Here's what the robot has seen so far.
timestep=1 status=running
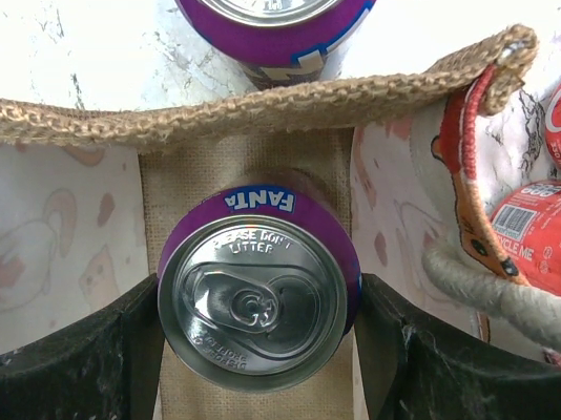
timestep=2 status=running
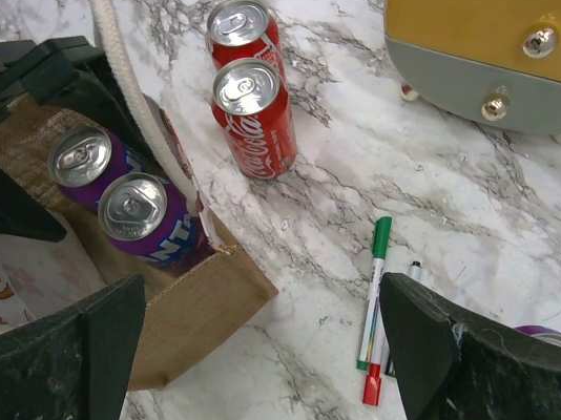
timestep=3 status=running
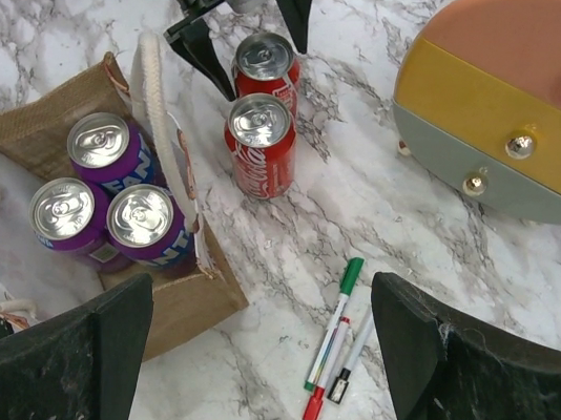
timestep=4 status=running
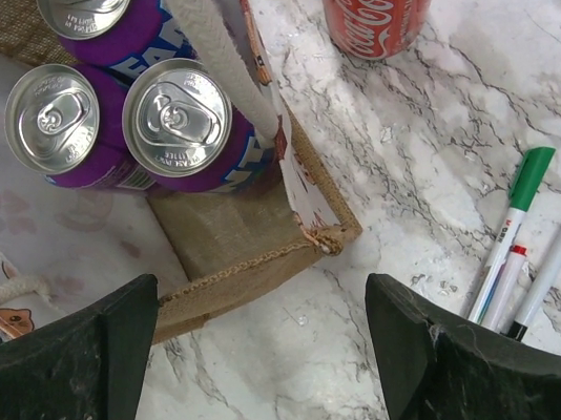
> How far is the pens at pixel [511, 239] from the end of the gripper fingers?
18.6 centimeters
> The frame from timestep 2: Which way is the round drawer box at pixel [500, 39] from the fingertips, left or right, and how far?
right 17.3 centimeters
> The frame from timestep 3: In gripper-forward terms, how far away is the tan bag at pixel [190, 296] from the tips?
7.6 centimeters
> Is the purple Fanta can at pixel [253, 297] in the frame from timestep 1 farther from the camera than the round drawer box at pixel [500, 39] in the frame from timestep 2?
no
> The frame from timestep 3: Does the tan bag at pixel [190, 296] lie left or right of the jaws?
left
